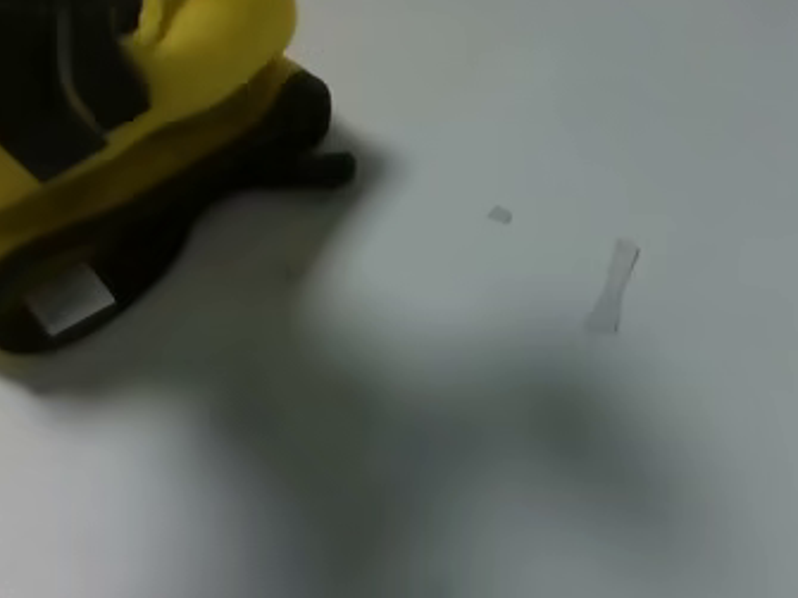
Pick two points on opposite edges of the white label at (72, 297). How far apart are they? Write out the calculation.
True size ≈ 2.2 cm
Endpoints: (36, 318), (101, 282)
Size in the image = √((101 - 36)² + (318 - 282)²) = 74 px
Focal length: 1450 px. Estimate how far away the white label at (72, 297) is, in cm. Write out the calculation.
Depth = focal length · true size / size in the image = 1450 · 2.2 / 74 = 43.1 cm
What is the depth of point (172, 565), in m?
0.41
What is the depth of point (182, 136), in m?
0.48
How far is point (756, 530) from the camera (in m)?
0.41
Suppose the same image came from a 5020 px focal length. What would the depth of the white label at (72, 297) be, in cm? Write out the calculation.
Depth = focal length · true size / size in the image = 5020 · 2.2 / 74 = 149.2 cm
